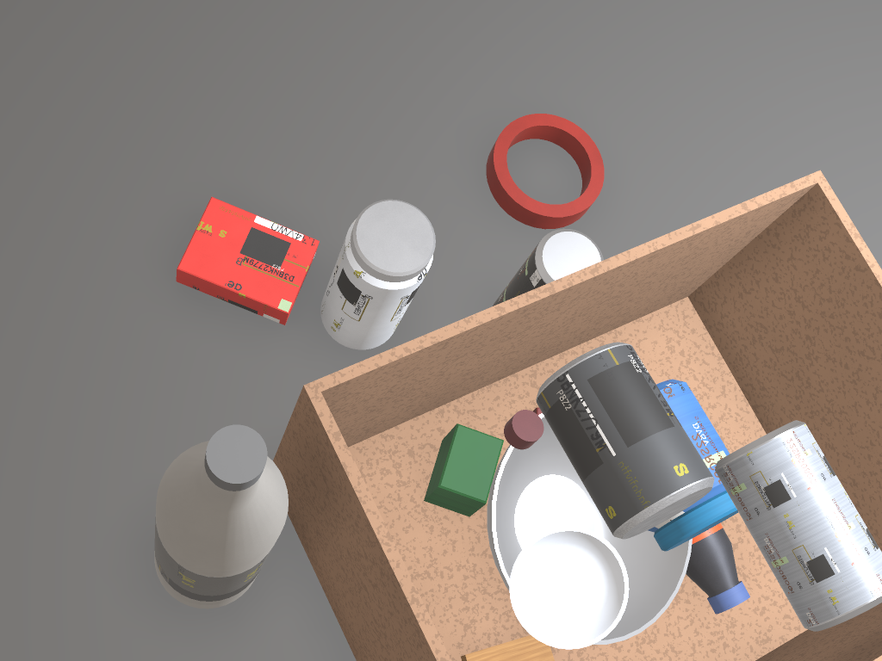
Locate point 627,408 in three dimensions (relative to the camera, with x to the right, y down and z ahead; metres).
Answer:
(0.117, 0.049, 0.743)

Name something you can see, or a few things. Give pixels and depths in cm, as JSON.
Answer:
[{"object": "can", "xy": [804, 526], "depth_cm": 73.5}, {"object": "bowl", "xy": [568, 588], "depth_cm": 81.9}]

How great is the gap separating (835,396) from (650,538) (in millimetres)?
177

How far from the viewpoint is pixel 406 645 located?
2.303ft

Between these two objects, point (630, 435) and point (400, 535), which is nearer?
point (630, 435)

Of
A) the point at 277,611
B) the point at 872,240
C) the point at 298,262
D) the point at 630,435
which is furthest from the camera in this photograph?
the point at 872,240

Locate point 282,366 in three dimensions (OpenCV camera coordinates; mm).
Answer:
(-124, 28, 919)

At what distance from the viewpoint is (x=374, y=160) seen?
39.38 inches

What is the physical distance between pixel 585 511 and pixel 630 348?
0.193 metres

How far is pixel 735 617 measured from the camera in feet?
3.053

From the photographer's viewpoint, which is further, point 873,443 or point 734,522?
point 734,522

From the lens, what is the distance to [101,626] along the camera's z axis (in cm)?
82.5

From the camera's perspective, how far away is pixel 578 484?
3.010ft

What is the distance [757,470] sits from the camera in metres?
0.748

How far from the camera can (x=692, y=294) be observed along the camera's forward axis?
3.324 feet

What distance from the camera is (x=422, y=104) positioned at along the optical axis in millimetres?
1030

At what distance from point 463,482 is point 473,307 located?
171 mm

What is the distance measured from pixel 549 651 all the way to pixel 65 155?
53.8 cm
